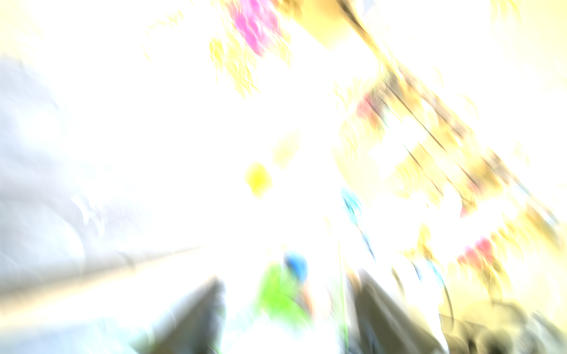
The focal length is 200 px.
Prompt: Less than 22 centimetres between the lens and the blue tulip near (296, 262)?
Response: no

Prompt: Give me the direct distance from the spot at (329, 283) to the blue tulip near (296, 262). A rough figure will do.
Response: 13 centimetres

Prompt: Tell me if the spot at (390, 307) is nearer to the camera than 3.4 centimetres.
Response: no

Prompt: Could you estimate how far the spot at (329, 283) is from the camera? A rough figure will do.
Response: 46 centimetres

